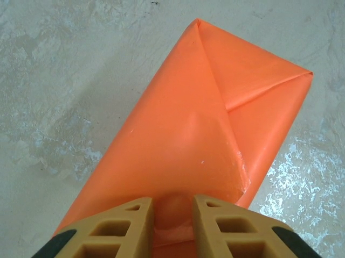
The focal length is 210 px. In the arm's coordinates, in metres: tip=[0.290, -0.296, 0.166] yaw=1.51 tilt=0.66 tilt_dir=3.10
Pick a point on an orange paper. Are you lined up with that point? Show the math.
Orange paper: at (178, 119)
Spot straight below the gripper: (172, 204)
Offset right in the image ≈ 0.003 m
Offset up in the image ≈ 0.037 m
Image right, in the arm's axes = (cos(yaw), sin(yaw)) = (cos(1.51), sin(1.51)) = (0.061, 0.998)
Image up, in the arm's axes = (-sin(yaw), cos(yaw)) = (-0.998, 0.061)
Move = offset right × image right + offset up × image up = 0.003 × (0.061, 0.998) + 0.037 × (-0.998, 0.061) = (-0.037, 0.005) m
New position = tip + move = (0.290, -0.296) + (-0.037, 0.005) = (0.253, -0.291) m
Distance to move = √((-0.037)² + 0.005²) = 0.037 m
Lined up (within 0.02 m)? 0.037 ≥ 0.02, so no
